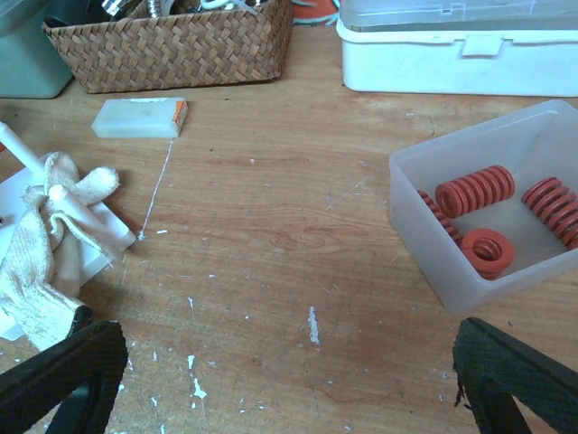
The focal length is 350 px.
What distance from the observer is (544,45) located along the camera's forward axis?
315 mm

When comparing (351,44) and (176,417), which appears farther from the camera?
(351,44)

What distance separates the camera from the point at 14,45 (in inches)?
14.91

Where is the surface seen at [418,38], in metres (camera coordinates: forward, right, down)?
(0.327, 0.125, -0.166)

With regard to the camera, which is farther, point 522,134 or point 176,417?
point 522,134

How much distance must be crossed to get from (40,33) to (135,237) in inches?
11.32

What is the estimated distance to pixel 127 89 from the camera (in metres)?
0.43

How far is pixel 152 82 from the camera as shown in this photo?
16.46 inches

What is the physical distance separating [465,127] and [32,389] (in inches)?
15.19

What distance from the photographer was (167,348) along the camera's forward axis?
0.833 ft

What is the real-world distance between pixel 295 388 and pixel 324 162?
203mm

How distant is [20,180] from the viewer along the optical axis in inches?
13.74

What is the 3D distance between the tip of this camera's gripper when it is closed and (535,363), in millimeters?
55

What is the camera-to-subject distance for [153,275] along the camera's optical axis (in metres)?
0.29

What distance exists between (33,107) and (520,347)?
55.2 centimetres

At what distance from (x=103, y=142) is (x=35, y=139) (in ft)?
0.29

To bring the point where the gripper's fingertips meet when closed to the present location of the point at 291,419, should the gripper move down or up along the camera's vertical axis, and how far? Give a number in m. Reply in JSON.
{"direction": "down", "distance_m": 0.097}

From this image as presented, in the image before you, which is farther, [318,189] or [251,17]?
[251,17]

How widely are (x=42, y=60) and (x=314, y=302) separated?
42.4 centimetres

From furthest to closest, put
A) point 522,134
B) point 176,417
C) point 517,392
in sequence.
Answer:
1. point 522,134
2. point 176,417
3. point 517,392

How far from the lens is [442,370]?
0.23 m

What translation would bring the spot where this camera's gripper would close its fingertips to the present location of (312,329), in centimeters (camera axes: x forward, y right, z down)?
(15.6, 1.8, 4.9)

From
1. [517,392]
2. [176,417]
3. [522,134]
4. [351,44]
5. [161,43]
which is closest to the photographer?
[517,392]

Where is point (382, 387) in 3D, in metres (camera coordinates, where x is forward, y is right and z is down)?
(0.226, 0.063, 0.112)

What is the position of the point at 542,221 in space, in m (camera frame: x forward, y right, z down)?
(0.267, 0.198, 0.005)

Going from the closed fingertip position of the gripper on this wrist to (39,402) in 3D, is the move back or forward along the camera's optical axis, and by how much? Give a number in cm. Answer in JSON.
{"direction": "back", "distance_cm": 3.0}

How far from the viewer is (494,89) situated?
36.4 centimetres
